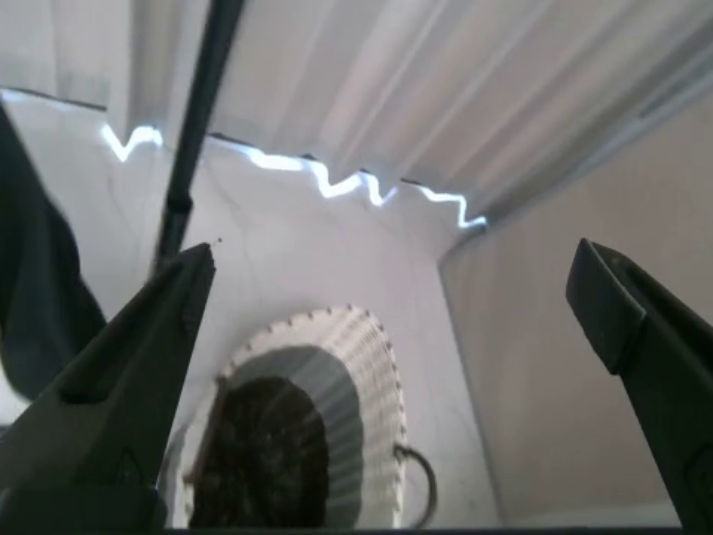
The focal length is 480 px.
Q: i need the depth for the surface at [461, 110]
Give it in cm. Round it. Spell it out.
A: One hundred thirty-six centimetres.
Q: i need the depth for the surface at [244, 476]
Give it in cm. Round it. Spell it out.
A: One hundred five centimetres.
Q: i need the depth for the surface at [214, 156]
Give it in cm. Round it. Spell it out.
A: One hundred forty centimetres.
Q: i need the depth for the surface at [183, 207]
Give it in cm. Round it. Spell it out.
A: Forty-six centimetres.
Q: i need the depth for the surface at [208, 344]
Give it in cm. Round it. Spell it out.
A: One hundred sixteen centimetres.
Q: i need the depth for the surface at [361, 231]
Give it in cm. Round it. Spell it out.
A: One hundred fifty-three centimetres.
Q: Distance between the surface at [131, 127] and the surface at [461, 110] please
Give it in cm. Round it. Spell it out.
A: Ninety-one centimetres.
